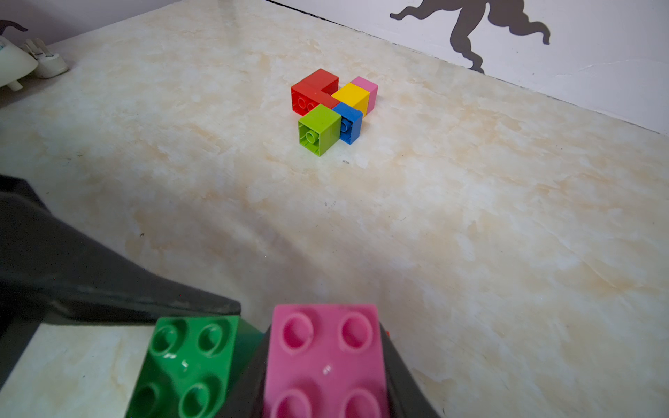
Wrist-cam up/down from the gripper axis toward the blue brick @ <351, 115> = up
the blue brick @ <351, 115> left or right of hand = right
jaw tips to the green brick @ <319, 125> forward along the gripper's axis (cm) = 19.5
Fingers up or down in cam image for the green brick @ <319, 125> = up
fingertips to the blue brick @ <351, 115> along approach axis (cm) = 21.3
